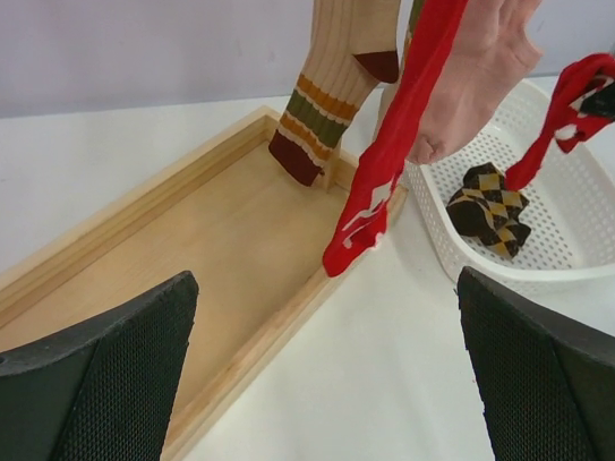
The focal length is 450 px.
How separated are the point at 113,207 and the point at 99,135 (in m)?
0.194

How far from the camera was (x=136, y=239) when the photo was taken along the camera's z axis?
1.692ft

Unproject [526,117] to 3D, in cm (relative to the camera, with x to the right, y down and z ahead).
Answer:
(33.0, -17.1, 64.7)

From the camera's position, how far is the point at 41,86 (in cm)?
62.5

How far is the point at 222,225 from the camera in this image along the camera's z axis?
536 mm

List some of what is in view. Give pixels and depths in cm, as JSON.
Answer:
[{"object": "striped sock", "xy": [323, 105], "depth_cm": 44.6}, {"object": "wooden tray", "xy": [187, 242], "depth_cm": 51.9}]

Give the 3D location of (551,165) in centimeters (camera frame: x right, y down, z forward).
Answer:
(34.4, -9.1, 60.5)

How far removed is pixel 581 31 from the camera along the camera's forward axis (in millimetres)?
782

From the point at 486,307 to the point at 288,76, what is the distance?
65.3 centimetres

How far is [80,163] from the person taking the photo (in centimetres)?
59.0

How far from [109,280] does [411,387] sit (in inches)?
13.14

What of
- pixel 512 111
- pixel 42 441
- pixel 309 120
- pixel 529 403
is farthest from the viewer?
pixel 512 111

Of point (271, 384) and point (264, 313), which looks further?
point (264, 313)

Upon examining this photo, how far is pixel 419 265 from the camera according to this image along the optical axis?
0.525 m

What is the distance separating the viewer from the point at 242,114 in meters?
0.673

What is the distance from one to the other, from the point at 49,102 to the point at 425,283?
0.580 meters

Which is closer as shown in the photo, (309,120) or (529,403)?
(529,403)

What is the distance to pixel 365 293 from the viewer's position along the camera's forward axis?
49.7 centimetres
